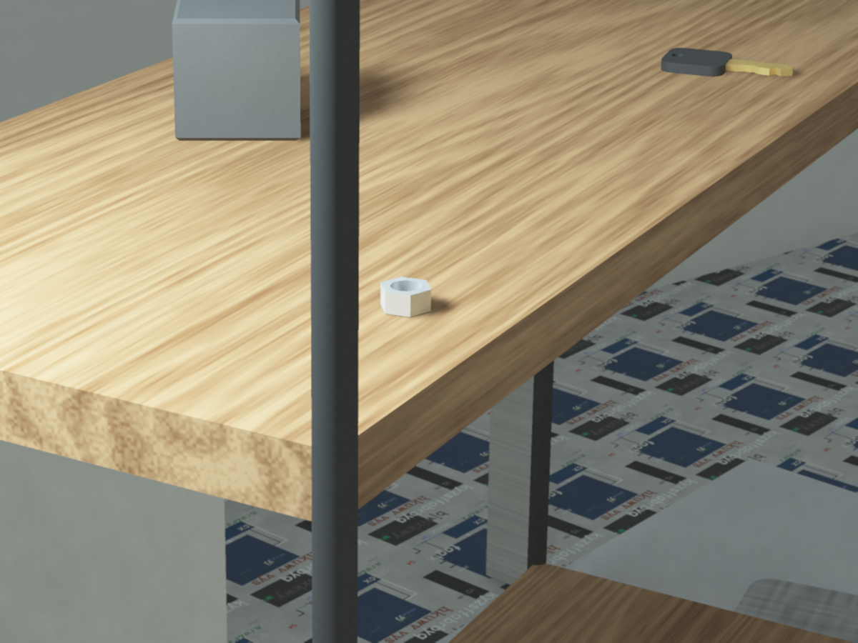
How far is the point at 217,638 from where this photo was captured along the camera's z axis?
2.18 meters

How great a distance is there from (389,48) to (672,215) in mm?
166

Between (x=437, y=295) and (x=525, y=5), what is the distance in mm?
268

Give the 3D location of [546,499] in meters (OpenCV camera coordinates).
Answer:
(0.051, 0.077, 0.958)

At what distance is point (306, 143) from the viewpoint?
0.57 meters

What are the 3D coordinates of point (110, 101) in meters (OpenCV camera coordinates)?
(-0.087, -0.060, 0.605)

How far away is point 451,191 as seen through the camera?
537 millimetres

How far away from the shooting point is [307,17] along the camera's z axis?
0.70 meters

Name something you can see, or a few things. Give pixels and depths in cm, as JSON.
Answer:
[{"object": "cube", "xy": [237, 70], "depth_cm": 56.5}, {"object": "key", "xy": [716, 63], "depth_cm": 64.1}]

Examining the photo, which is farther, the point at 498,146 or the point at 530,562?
the point at 530,562

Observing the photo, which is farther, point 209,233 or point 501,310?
point 209,233

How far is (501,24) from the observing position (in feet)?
2.28

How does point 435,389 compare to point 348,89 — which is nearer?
point 348,89

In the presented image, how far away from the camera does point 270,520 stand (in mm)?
3085

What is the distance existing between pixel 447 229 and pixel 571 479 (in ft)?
8.97

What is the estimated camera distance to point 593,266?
489 millimetres

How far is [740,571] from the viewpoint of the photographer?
1.00 meters

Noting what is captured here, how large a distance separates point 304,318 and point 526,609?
494mm
